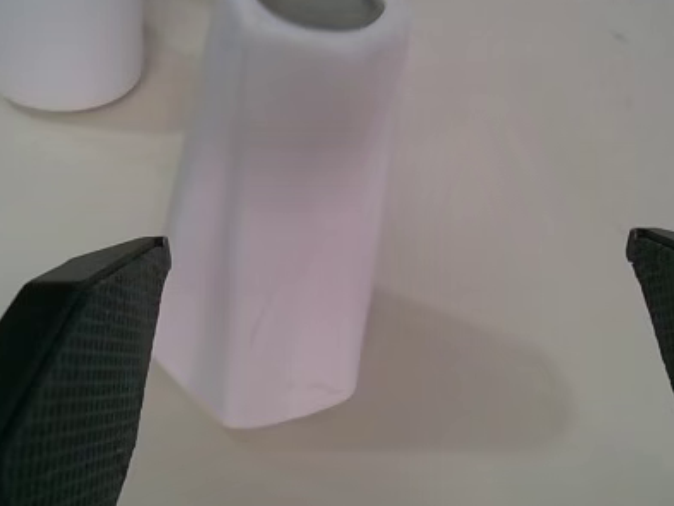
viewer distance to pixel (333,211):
17.3 cm
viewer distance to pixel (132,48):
30.5 cm
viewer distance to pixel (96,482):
7.8 cm
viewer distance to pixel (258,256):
18.1 cm
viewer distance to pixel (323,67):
14.5 cm
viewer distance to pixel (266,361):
20.5 cm
